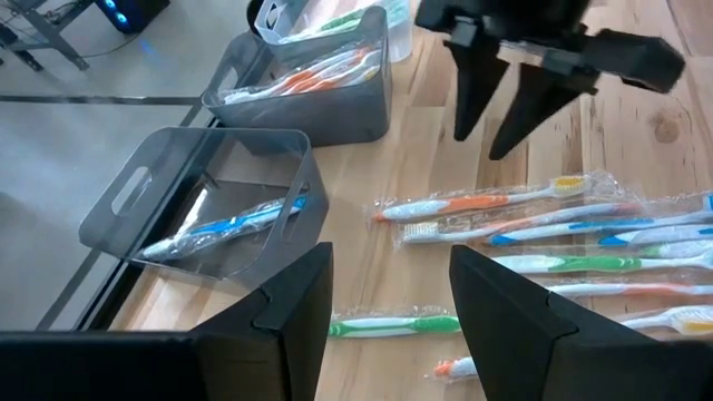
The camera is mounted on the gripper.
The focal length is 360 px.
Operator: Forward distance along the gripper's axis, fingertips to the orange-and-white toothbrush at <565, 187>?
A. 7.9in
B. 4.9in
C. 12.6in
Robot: A. 7.9in
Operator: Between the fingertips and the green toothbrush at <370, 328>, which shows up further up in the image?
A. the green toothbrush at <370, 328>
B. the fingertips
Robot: B. the fingertips
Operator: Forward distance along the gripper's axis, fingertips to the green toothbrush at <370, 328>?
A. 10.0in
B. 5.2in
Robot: B. 5.2in
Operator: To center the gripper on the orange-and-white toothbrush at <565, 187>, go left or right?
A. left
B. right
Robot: B. right
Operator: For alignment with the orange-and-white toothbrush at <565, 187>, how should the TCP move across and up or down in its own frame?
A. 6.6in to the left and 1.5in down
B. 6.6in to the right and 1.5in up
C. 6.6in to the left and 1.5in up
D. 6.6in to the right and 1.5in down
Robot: D. 6.6in to the right and 1.5in down
